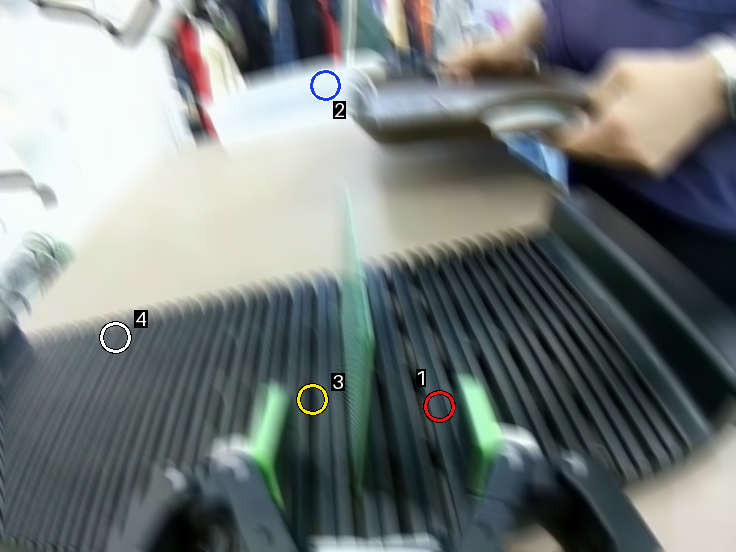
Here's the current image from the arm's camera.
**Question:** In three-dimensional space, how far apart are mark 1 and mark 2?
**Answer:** Mark 1 and mark 2 are 24.0 inches apart.

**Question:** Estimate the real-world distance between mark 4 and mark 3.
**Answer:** The estimated distance from mark 3 to mark 4 is 6.3 inches.

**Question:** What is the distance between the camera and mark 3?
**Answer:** Mark 3 sits 7.9 inches from the camera.

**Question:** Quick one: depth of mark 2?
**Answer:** Mark 2 lies at roughly 25.7 inches from the camera.

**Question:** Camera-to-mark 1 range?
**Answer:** Measured from the camera, mark 1 is 7.1 inches away.

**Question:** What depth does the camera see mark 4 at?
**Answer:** Relative to the camera, mark 4 sits at a depth of 10.2 inches.

